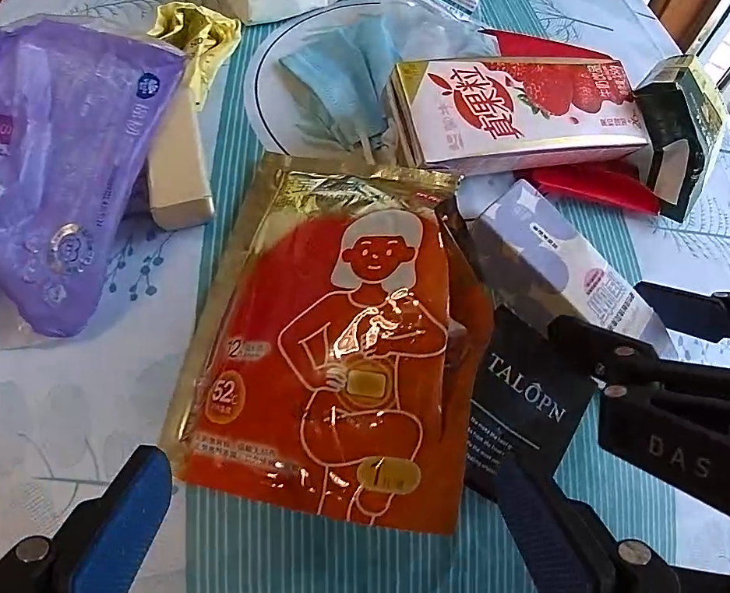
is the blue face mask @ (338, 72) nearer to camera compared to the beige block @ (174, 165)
No.
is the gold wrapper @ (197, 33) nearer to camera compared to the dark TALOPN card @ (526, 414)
No.
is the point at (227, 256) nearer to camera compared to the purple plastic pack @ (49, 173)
No.
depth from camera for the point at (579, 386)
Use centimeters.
Approximately 19.8 cm.
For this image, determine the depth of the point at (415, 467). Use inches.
Approximately 6.2 in.
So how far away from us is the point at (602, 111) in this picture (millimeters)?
Approximately 214 mm.
